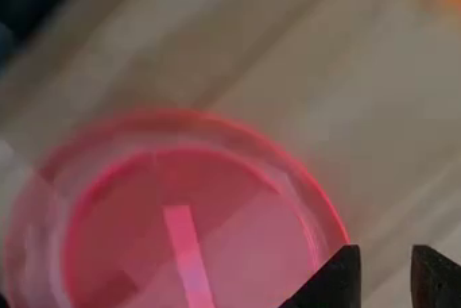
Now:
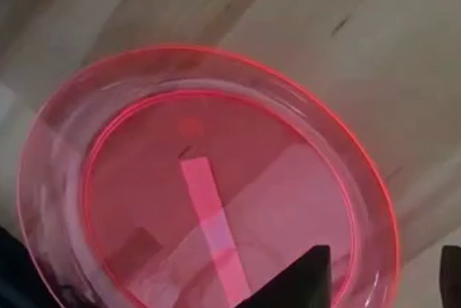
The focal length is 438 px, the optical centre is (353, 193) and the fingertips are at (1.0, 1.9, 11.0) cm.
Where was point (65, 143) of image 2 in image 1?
[56, 192]
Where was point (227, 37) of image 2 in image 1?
[215, 105]
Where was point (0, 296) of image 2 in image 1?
out of view
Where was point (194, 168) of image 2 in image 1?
[176, 212]
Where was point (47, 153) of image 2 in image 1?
[38, 201]
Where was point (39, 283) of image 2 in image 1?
out of view
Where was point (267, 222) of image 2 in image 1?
[238, 262]
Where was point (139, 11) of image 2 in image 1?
[139, 81]
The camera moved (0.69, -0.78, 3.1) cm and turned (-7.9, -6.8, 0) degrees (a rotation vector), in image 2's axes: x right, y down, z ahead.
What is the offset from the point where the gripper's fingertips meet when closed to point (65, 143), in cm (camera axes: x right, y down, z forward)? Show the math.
Same point in image 1: (56, 192)
Lens distortion: small
Without the rotation = (56, 192) rotated by (7.9, 6.8, 0) degrees = (124, 133)
Parallax in x = 124 - 65 = 59 px
Pixels from centre = 124 - 353 = -229 px
Depth = (focal length * move right - pixels from centre * move ahead) / parallax = (438 * 0.69 - (-229) * 3.1) / 59 = (302.22 - (-709.9)) / 59 = 1012.12 / 59 = 17.2 cm
Right of the camera: about -11.5 cm
Down from the camera: about -2.0 cm
From the fingertips = (right, down, depth) - fingertips = (-11.5, -2.0, 17.2) - (1.0, 1.9, 11.0) = (-12.5, -3.9, 6.2) cm
Would closing now pinch that exact spot? no
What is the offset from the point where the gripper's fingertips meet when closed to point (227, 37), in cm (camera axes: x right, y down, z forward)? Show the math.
Same point in image 1: (215, 105)
Lens distortion: small
Without the rotation = (215, 105) rotated by (7.9, 6.8, 0) degrees = (266, 44)
Parallax in x = 266 - 227 = 39 px
Pixels from centre = 266 - 353 = -87 px
Depth = (focal length * move right - pixels from centre * move ahead) / parallax = (438 * 0.69 - (-87) * 3.1) / 39 = (302.22 - (-269.7)) / 39 = 571.92 / 39 = 14.7 cm
Right of the camera = (x - centre x) * depth / focal length = (227 - 353) * 14.7 / 438 = -4.2 cm
Down from the camera = (y - centre y) * depth / focal length = (37 - 193) * 14.7 / 438 = -5.2 cm
From the fingertips = (right, down, depth) - fingertips = (-4.2, -5.2, 14.7) - (1.0, 1.9, 11.0) = (-5.2, -7.1, 3.7) cm
Would closing now pinch that exact spot? no
